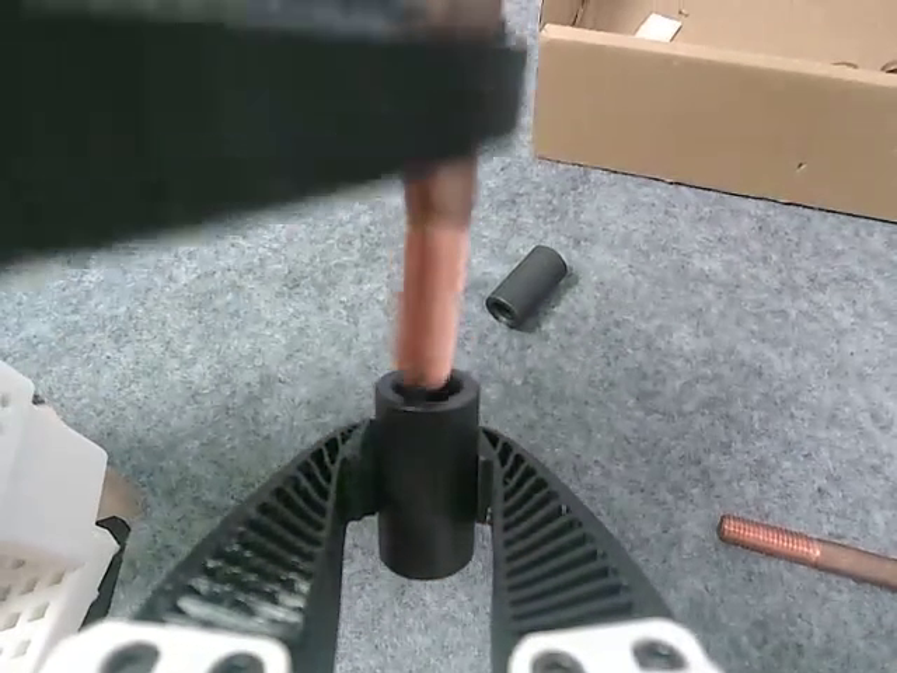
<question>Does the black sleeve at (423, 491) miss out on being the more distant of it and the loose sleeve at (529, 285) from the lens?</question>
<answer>yes</answer>
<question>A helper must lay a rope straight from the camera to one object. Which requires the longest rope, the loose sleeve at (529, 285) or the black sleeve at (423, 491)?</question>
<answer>the loose sleeve</answer>
